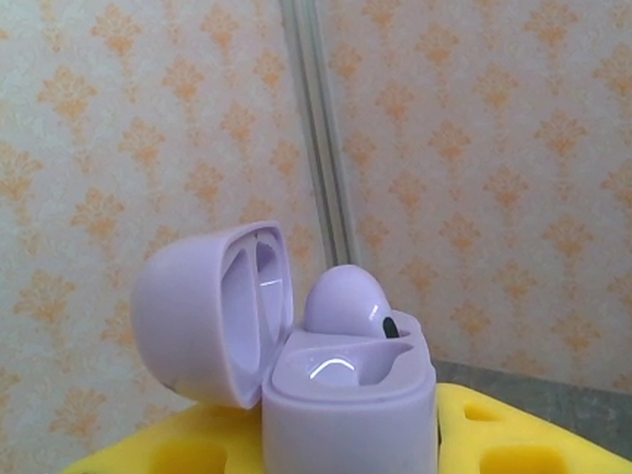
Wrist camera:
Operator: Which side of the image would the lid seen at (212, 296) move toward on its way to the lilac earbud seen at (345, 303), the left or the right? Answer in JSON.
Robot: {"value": "right"}
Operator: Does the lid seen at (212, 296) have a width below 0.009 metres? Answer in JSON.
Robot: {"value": false}
